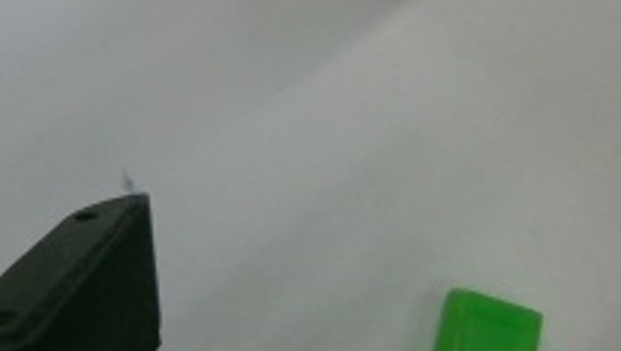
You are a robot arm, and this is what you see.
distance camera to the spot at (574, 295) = 6.7 inches.
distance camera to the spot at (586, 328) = 6.6 inches.
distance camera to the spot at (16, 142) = 7.0 inches.
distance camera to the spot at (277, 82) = 7.4 inches.
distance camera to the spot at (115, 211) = 3.6 inches.
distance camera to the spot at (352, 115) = 7.3 inches.
